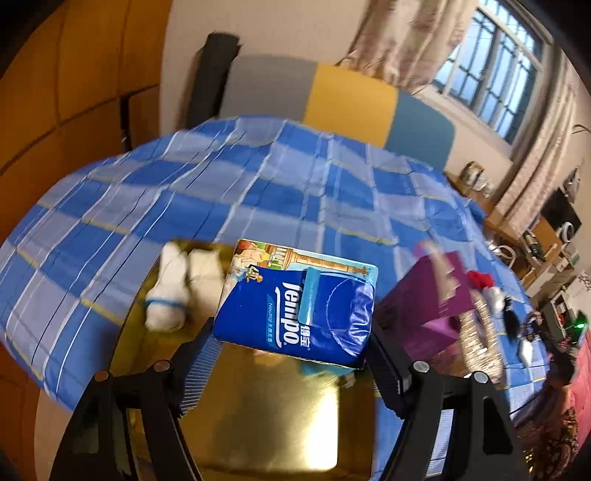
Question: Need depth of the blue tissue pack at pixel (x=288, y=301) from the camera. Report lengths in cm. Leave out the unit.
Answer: 9.6

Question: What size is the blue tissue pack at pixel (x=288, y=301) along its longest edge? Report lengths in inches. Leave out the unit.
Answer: 2.6

